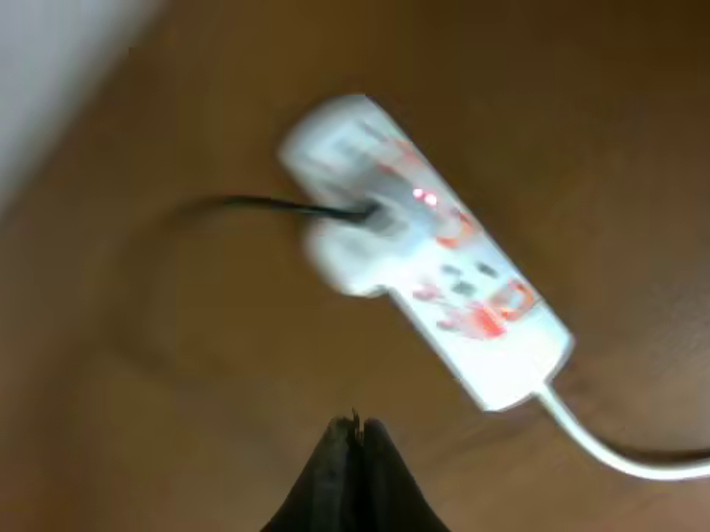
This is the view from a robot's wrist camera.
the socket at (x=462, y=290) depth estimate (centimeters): 29
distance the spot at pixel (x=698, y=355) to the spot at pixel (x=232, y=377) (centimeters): 31
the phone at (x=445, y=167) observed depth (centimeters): Can't see any phone
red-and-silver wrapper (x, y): Not found
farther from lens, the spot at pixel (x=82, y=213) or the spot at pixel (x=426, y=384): spot at pixel (x=82, y=213)
